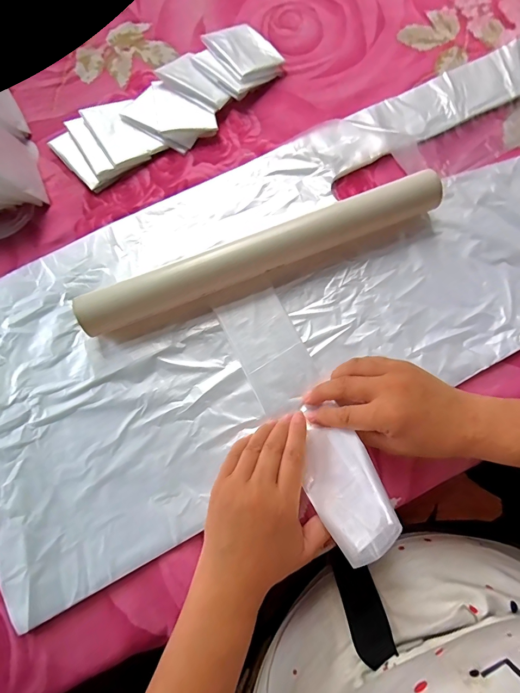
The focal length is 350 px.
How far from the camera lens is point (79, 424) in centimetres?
32.8

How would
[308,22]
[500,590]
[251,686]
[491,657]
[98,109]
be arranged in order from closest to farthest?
1. [491,657]
2. [500,590]
3. [251,686]
4. [98,109]
5. [308,22]

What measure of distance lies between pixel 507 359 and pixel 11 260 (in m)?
0.50

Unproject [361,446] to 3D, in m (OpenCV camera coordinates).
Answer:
(0.079, 0.078, 0.276)

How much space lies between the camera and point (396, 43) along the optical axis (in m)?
0.42

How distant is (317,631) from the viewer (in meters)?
0.30

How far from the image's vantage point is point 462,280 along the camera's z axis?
1.155ft

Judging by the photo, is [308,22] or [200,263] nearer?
[200,263]

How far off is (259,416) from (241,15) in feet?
1.60

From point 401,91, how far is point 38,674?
67.2 centimetres

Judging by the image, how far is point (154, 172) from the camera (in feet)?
1.27

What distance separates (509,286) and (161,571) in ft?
1.36

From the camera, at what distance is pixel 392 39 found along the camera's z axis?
0.42 metres

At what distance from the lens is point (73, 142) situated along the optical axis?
0.38 metres

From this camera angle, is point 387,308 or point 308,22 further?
point 308,22

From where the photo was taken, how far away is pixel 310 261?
35.8 cm

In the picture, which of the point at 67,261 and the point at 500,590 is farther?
the point at 67,261

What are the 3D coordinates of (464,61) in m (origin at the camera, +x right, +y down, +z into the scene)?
(0.239, -0.333, 0.414)

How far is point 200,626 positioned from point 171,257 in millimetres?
308

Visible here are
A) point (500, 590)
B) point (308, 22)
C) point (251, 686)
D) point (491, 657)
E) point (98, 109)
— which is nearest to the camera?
point (491, 657)

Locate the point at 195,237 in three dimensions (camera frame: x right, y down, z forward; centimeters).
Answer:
(-6.6, -11.2, 36.6)

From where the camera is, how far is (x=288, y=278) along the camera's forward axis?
13.99 inches

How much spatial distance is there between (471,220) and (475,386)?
0.17m
